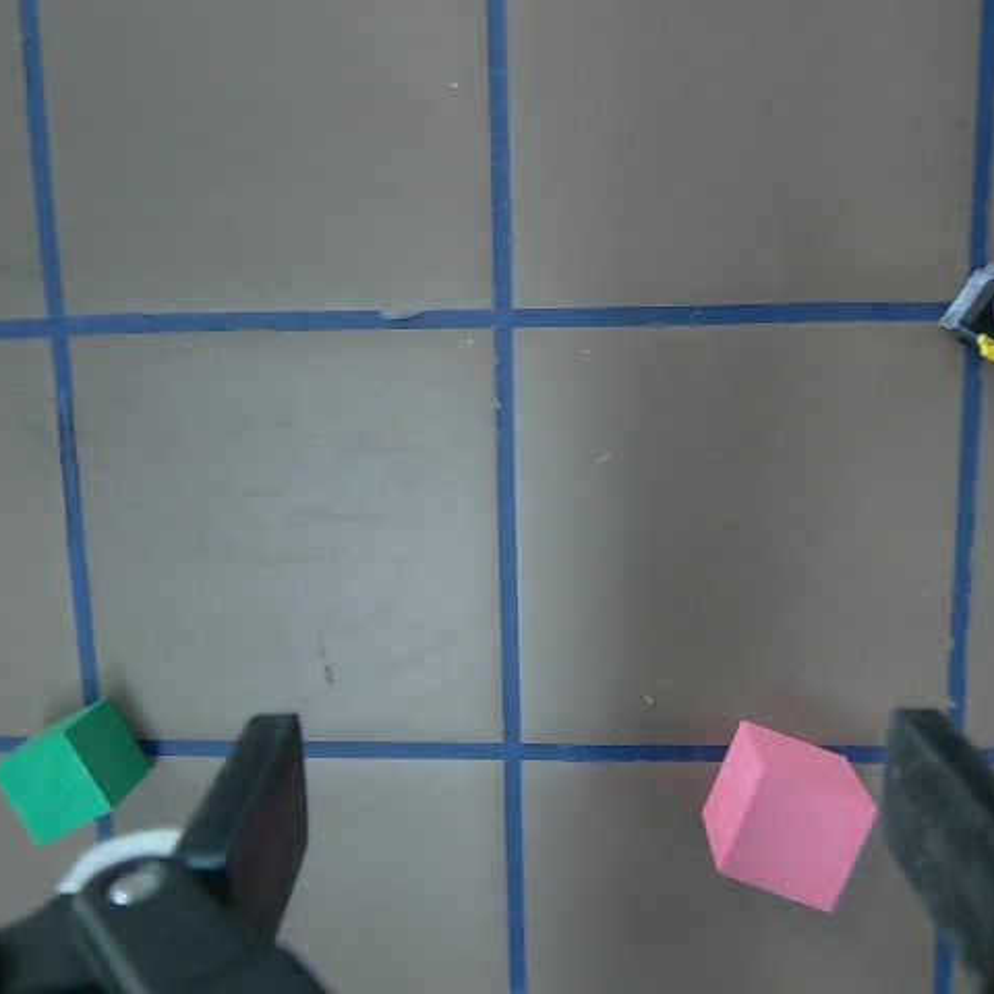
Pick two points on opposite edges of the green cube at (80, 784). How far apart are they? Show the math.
True size ~ 5.2 cm
Edges: (48, 730), (99, 815)
Size in the image = sqrt((99 - 48)**2 + (815 - 730)**2) = 99 px
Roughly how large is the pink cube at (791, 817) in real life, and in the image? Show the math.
True size ~ 8.1 cm
Edges: (713, 789), (863, 844)
Size in the image = sqrt((863 - 713)**2 + (844 - 789)**2) = 160 px
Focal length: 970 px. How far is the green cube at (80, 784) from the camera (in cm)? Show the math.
Distance = focal length * true size / size in the image = 970 * 5.2 / 99 = 50.9 cm
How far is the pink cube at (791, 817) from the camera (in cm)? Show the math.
Distance = focal length * true size / size in the image = 970 * 8.1 / 160 = 49.1 cm
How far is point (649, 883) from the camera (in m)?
0.55
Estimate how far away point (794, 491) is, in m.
0.51
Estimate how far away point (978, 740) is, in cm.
52.2
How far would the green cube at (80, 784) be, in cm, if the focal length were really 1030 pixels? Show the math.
Distance = focal length * true size / size in the image = 1030 * 5.2 / 99 = 54.1 cm
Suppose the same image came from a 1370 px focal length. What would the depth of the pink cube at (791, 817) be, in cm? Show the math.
Distance = focal length * true size / size in the image = 1370 * 8.1 / 160 = 69.4 cm
